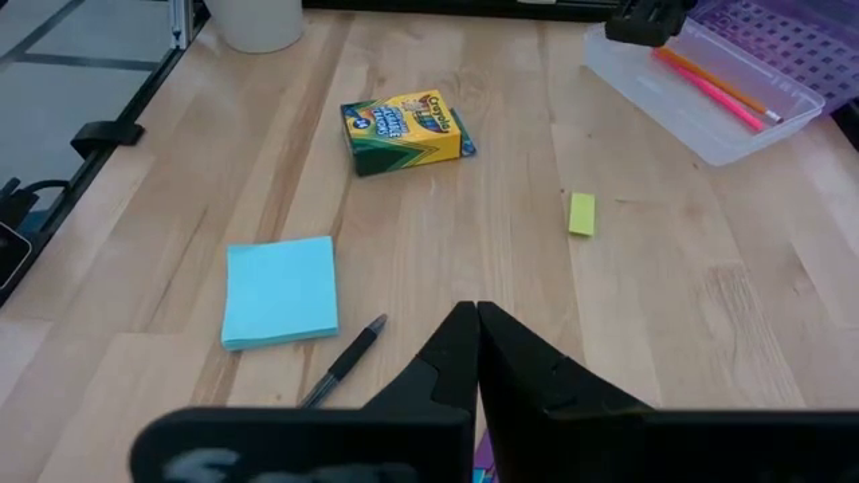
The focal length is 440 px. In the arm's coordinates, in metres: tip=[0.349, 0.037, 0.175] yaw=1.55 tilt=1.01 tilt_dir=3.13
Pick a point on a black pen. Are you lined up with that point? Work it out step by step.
Black pen: pixel (350, 356)
Where the gripper would land if lowered straight down: (451, 466)
Offset right in the picture ≈ -0.065 m
Offset up in the picture ≈ 0.065 m
Picture right, in the arm's axes = (cos(yaw), sin(yaw)) = (cos(1.55), sin(1.55)) = (0.021, 1.000)
Picture up, in the arm's axes = (-sin(yaw), cos(yaw)) = (-1.000, 0.021)
Move = offset right × picture right + offset up × picture up = -0.065 × (0.021, 1.000) + 0.065 × (-1.000, 0.021) = (-0.066, -0.064) m
Target = tip + move = (0.349, 0.037) + (-0.066, -0.064) = (0.283, -0.027) m
Distance to move = √((-0.066)² + (-0.064)²) = 0.092 m
Lined up (within 0.02 m)? 0.092 ≥ 0.02, so no
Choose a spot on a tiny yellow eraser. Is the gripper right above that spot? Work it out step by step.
Tiny yellow eraser: pixel (583, 201)
Where the gripper would land if lowered straight down: (451, 466)
Offset right in the picture ≈ 0.118 m
Offset up in the picture ≈ 0.204 m
Picture right, in the arm's axes = (cos(yaw), sin(yaw)) = (cos(1.55), sin(1.55)) = (0.021, 1.000)
Picture up, in the arm's axes = (-sin(yaw), cos(yaw)) = (-1.000, 0.021)
Move = offset right × picture right + offset up × picture up = 0.118 × (0.021, 1.000) + 0.204 × (-1.000, 0.021) = (-0.202, 0.122) m
Target = tip + move = (0.349, 0.037) + (-0.202, 0.122) = (0.147, 0.159) m
Distance to move = √((-0.202)² + 0.122²) = 0.236 m
Lined up (within 0.02 m)? 0.236 ≥ 0.02, so no
